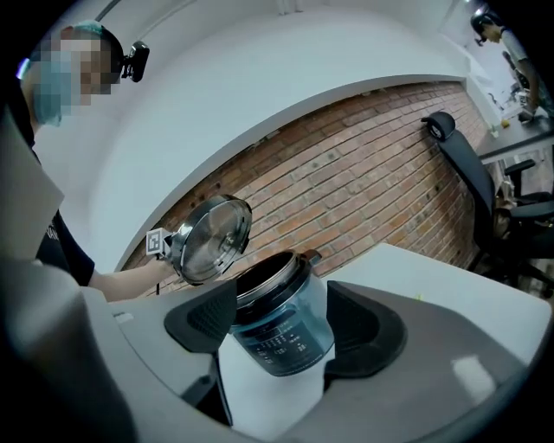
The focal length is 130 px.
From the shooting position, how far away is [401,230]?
0.481 m

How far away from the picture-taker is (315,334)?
175 mm

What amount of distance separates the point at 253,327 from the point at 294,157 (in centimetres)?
60.6

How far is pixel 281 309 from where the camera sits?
6.85 inches

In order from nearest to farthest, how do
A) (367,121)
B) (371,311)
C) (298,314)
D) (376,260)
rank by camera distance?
(371,311), (298,314), (376,260), (367,121)

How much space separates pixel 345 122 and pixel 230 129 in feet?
1.769

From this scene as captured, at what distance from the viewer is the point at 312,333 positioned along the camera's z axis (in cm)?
17.2

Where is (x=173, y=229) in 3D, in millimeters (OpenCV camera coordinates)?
(-649, 66, 682)

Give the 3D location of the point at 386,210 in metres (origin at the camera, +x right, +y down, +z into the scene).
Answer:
(0.486, -0.037, 0.495)

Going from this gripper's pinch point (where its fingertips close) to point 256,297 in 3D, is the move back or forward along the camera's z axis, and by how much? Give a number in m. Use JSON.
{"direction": "forward", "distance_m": 0.076}

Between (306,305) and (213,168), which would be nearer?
(306,305)

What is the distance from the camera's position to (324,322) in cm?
19.9

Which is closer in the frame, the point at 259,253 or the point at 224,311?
the point at 224,311

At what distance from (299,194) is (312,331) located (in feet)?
1.590

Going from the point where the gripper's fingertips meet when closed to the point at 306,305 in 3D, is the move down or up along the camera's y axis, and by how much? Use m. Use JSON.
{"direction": "down", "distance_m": 0.092}

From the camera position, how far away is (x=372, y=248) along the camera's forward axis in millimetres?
505

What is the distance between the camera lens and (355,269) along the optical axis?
0.453 meters

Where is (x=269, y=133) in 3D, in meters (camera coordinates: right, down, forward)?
(-0.044, -0.417, 0.573)

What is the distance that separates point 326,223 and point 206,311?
54.5 centimetres

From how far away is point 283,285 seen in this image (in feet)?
0.644

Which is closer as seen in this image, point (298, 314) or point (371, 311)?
point (371, 311)

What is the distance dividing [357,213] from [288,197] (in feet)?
1.006

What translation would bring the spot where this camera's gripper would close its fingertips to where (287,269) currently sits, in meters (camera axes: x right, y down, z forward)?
(0.022, 0.033, 0.108)

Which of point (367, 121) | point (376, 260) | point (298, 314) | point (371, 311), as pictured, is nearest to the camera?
point (371, 311)

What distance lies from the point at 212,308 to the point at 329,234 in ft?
1.786

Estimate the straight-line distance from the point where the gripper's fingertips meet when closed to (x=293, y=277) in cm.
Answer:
11.8

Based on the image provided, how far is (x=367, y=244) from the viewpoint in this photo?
1.674 feet
